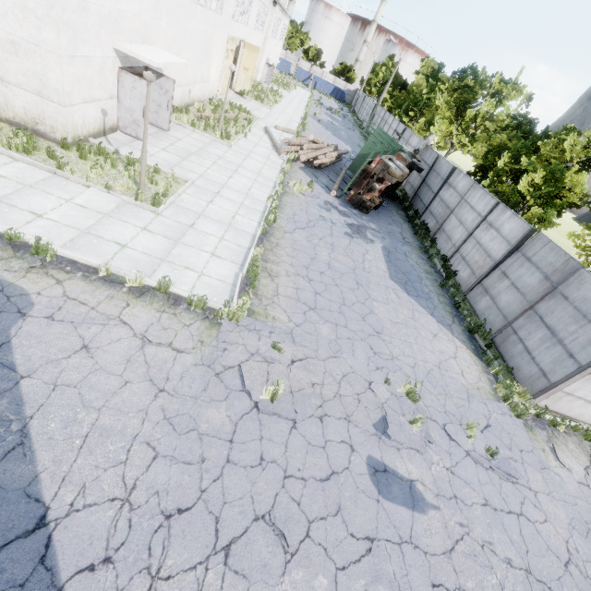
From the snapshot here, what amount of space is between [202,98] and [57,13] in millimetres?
14261

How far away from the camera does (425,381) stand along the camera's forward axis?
8.27 metres

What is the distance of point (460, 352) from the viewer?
1008 cm

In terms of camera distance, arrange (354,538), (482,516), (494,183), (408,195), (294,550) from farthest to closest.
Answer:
(408,195) > (494,183) > (482,516) > (354,538) > (294,550)

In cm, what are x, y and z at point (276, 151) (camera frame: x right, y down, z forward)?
(-121, -918, 1889)

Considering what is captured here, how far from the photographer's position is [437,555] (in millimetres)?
5082

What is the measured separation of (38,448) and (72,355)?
155 centimetres

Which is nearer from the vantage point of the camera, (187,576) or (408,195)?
(187,576)

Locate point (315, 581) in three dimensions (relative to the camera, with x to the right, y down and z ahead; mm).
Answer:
(283, 4069, 4207)

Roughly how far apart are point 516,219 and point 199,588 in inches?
602

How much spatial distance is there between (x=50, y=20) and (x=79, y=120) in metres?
2.63

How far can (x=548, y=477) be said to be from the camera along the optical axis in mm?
7418

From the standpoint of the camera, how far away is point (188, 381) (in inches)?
222

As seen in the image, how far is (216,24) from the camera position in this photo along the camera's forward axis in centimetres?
1836

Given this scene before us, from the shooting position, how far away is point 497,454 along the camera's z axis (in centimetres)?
704

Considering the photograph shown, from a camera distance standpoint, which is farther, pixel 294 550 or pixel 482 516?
pixel 482 516

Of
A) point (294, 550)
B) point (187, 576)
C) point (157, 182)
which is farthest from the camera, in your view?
point (157, 182)

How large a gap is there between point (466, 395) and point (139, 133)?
604 inches

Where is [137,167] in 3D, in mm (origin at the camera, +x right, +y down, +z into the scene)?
(-5489, -4433, 10242)

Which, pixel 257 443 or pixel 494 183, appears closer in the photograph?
pixel 257 443

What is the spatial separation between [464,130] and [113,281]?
92.1 feet

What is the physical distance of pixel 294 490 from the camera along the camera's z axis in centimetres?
496

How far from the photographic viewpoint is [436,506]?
5723 mm
